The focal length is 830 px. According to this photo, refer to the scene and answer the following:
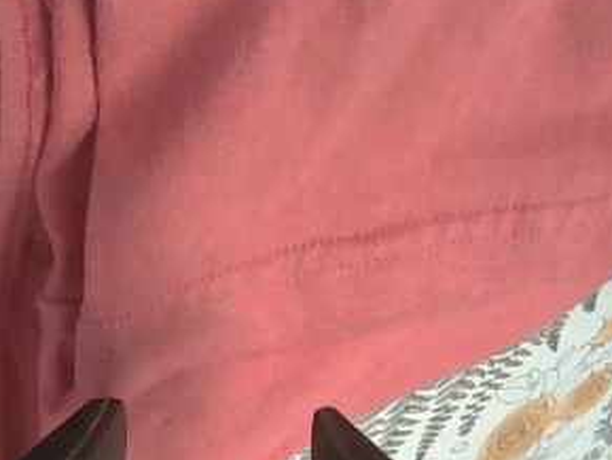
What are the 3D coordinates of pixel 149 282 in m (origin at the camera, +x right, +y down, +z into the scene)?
(-0.028, 0.009, 0.145)

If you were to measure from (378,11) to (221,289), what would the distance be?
5.7 centimetres

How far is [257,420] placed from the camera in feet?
0.586

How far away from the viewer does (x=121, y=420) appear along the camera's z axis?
14.0cm

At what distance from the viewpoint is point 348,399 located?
0.201 metres

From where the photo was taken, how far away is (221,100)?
13.7 centimetres

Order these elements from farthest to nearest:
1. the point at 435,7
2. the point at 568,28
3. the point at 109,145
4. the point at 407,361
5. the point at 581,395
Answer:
1. the point at 581,395
2. the point at 407,361
3. the point at 568,28
4. the point at 435,7
5. the point at 109,145

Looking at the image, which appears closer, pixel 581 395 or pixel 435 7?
pixel 435 7

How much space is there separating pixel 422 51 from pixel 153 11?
5.5 centimetres

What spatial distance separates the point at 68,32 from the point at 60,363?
61mm

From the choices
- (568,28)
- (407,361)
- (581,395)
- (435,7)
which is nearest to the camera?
(435,7)

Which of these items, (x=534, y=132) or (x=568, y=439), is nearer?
(x=534, y=132)

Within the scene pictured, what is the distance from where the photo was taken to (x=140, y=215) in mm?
139

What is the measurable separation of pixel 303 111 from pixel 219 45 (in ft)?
0.066

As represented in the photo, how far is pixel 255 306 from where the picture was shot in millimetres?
162

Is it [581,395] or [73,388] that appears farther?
[581,395]

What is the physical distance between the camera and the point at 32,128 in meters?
0.134

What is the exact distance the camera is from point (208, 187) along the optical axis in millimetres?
143

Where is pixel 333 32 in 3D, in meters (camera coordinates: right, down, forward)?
(0.004, -0.033, 0.146)

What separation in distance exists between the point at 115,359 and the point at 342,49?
0.223 ft

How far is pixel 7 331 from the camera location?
153 mm

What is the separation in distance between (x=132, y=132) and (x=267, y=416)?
7.4 centimetres

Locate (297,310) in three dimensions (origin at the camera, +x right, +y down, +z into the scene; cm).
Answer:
(-0.2, 1.7, 16.9)
